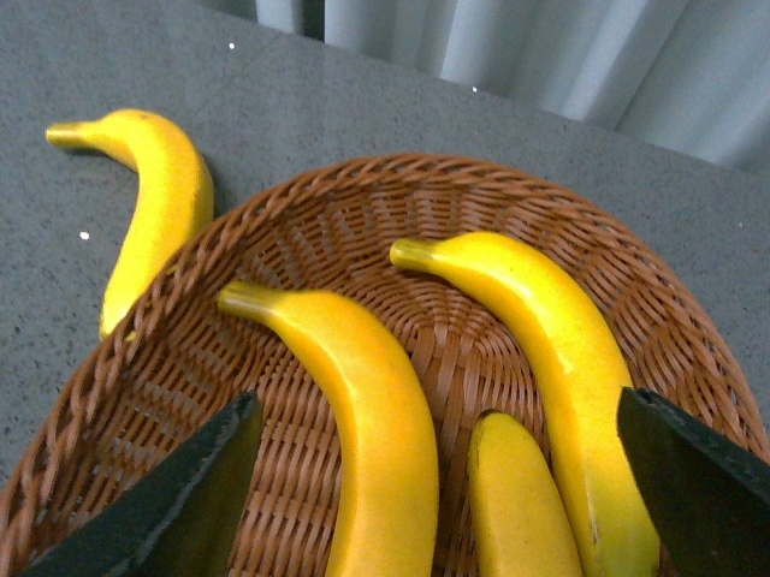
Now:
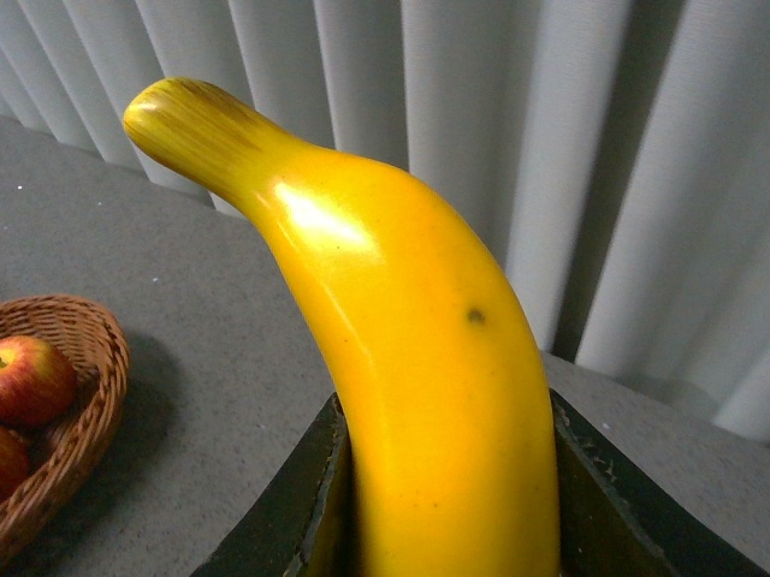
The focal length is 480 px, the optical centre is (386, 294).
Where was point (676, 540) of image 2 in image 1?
on the gripper
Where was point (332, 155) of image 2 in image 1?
moved
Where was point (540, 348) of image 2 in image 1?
[288, 35]
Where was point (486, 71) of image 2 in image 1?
out of view
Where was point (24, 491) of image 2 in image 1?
out of view
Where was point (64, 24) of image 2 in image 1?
out of view
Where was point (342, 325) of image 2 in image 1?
moved
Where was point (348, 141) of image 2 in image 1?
out of view
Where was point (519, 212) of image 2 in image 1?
out of view
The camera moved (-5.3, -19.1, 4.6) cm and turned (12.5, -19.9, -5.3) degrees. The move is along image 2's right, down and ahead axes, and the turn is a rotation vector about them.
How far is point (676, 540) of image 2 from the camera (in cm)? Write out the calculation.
In image 1: it moves with the camera, so can't triangulate
Depth ≈ 6.2 cm
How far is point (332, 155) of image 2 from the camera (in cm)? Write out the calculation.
In image 1: it moved, so can't triangulate
Depth ≈ 9.8 cm
